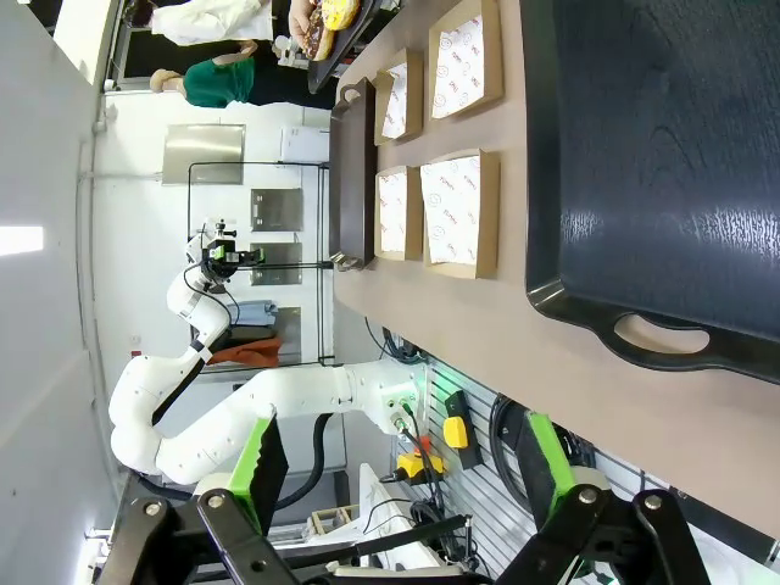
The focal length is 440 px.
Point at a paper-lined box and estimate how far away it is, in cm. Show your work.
Pixel: (461, 182)
Edges: (460, 152), (460, 277)
Apparent size = 277 - 152 = 125 px
Real size ≈ 14.8 cm
Depth = focal length × real size / apparent size = 440 × 14.8 / 125 = 52.1 cm
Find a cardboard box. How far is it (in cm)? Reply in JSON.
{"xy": [412, 60], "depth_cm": 60.9}
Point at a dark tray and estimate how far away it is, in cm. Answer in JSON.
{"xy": [345, 139], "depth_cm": 97.8}
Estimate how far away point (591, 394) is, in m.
0.354
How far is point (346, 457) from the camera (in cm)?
430.6
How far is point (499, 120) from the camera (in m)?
0.454
